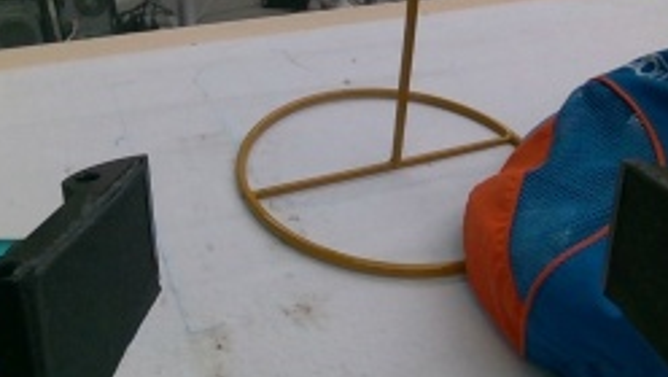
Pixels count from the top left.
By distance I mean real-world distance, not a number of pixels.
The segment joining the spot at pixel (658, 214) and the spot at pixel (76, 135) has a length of 30.4 centimetres.
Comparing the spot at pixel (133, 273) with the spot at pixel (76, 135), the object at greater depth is the spot at pixel (76, 135).
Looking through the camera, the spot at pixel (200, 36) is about 45.1 centimetres away.
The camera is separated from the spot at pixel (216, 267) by 24.8 centimetres.
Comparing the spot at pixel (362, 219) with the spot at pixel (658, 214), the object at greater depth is the spot at pixel (362, 219).
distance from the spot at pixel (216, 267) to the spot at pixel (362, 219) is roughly 7.1 centimetres
